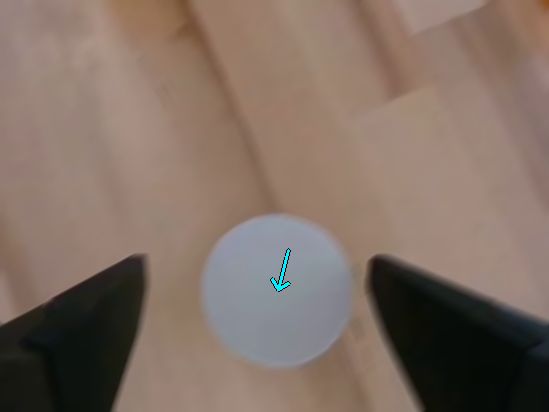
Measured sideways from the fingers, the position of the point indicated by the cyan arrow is 5 mm to the right.
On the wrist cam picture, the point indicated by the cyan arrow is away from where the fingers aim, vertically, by 6 mm down.
